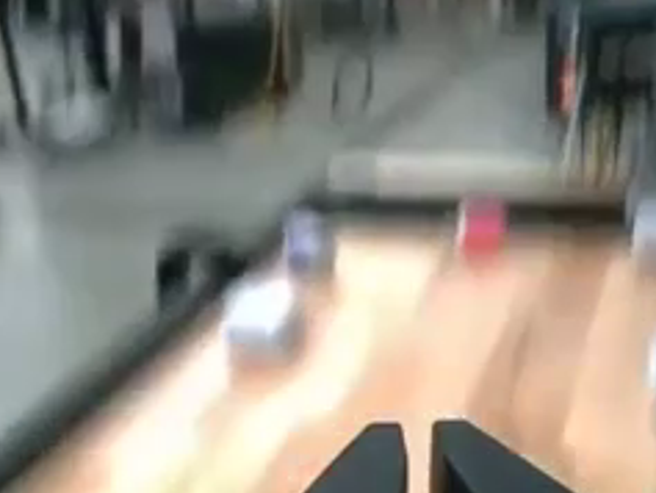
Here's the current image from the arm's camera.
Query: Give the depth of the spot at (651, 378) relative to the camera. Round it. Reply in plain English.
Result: Estimated at 0.5 metres.
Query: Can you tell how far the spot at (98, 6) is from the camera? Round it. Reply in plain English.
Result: Approximately 5.0 metres.
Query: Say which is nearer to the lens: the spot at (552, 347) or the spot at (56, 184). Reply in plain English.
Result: Closer: the spot at (552, 347)
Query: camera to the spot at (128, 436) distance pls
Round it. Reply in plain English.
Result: I'd estimate 0.5 metres.
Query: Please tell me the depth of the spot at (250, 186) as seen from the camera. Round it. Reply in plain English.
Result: About 4.0 metres from the camera.
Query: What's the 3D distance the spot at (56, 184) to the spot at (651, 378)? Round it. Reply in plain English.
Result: Roughly 4.2 metres in a straight line.
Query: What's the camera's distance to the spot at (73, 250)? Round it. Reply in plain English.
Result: 3.5 metres, roughly.
